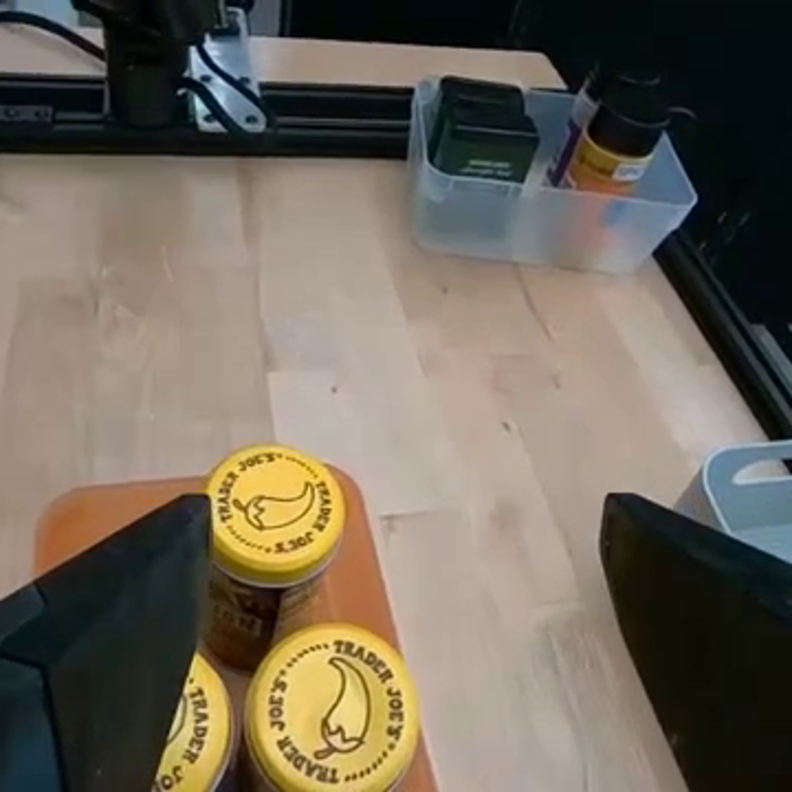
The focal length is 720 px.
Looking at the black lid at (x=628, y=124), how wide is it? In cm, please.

Maybe 4.2 centimeters.

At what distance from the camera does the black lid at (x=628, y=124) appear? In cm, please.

The depth is 43.1 centimeters.

